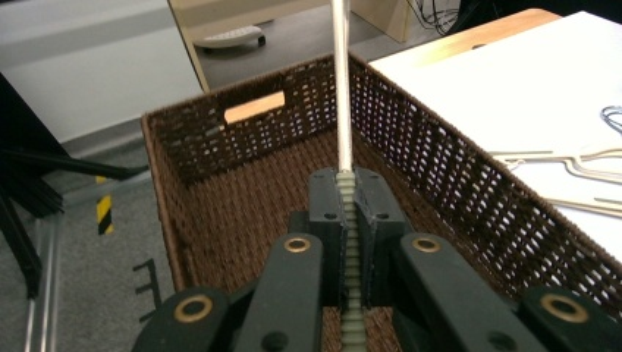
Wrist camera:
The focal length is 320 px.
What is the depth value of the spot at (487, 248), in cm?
The depth is 31.0 cm.
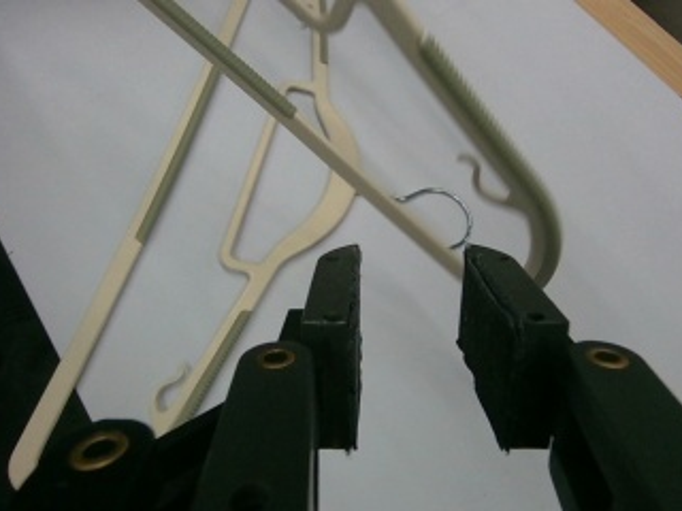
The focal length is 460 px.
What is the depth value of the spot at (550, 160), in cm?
The depth is 33.8 cm.
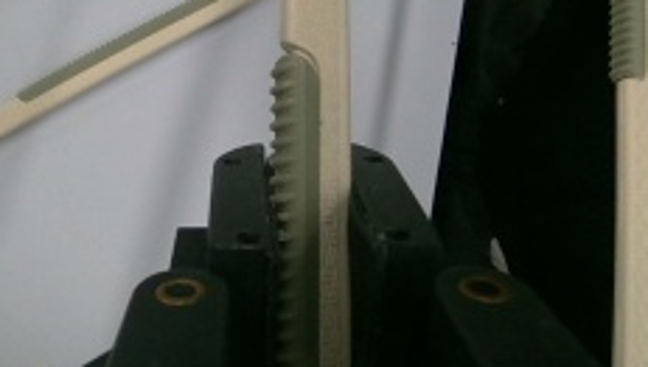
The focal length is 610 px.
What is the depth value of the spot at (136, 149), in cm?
The depth is 23.2 cm.
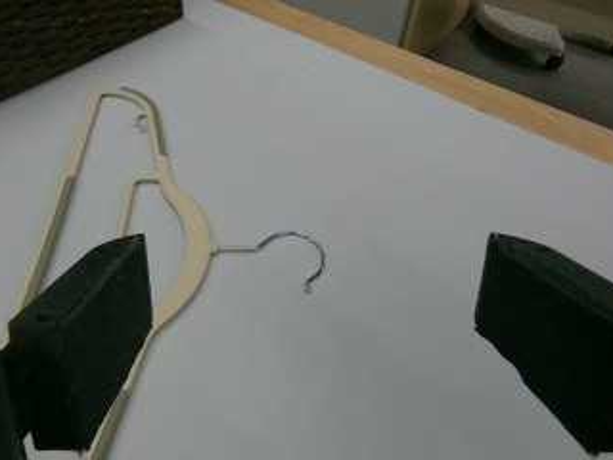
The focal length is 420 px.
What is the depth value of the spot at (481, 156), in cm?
The depth is 38.6 cm.
